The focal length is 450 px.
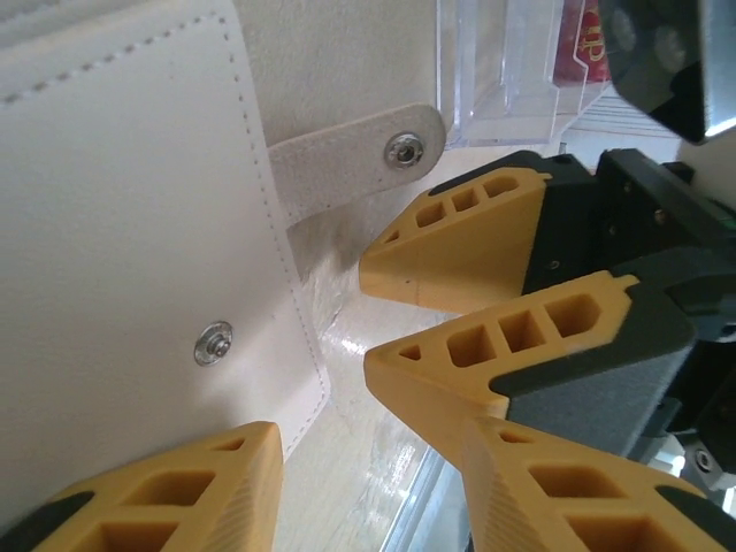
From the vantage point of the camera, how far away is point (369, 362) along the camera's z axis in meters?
0.114

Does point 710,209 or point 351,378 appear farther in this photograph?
point 351,378

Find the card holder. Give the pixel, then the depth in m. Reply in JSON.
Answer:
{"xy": [506, 69], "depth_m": 0.250}

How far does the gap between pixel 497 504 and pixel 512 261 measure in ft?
0.304

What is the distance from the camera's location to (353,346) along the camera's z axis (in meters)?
0.178

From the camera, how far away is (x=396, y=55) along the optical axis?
152 mm

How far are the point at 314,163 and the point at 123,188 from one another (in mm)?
55

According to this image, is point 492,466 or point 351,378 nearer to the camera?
point 492,466

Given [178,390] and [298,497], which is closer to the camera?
[178,390]

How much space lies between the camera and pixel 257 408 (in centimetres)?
10.2

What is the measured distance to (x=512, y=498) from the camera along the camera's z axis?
63mm

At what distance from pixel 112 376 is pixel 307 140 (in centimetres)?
6.6

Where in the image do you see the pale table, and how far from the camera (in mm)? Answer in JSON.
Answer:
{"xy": [345, 69], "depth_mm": 128}

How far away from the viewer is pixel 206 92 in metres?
0.070

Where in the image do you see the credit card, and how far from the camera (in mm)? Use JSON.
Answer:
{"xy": [579, 46], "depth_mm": 223}

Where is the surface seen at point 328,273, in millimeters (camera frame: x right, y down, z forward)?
(-11, 0, 147)

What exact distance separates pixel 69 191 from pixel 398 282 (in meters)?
0.108

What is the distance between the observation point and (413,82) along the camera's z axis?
6.62 inches

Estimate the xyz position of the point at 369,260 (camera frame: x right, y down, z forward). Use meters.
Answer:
(0.002, -0.004, 0.145)

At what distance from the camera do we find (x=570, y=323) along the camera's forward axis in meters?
0.104
